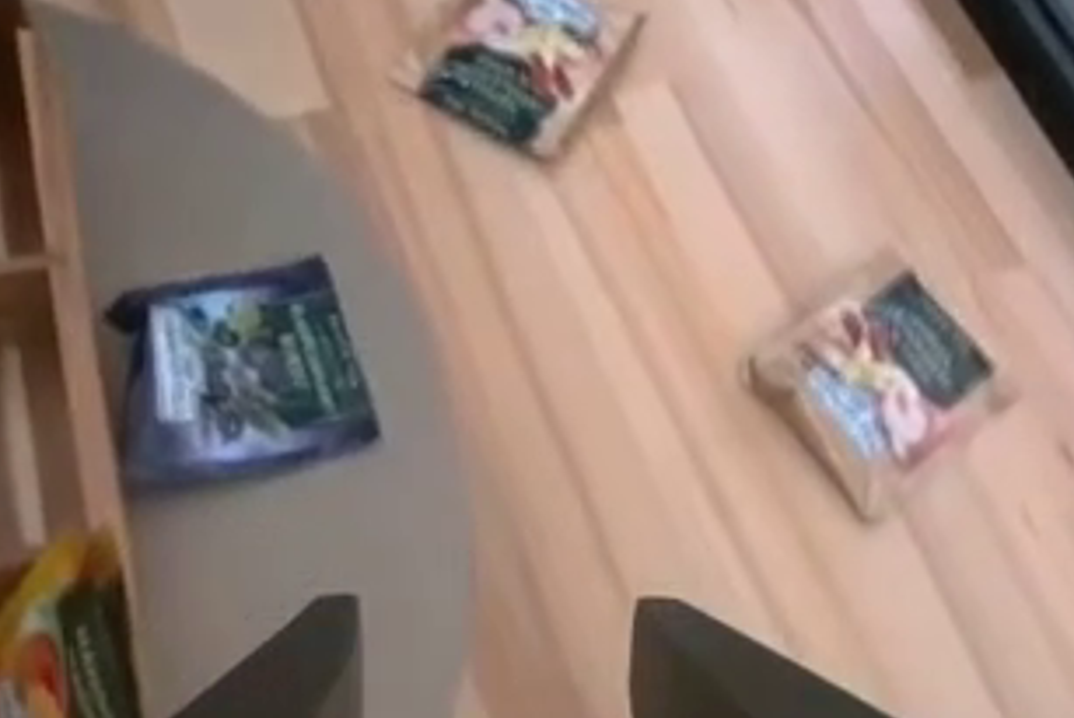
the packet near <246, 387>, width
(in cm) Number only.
6.8
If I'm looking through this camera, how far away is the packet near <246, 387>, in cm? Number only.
33.1
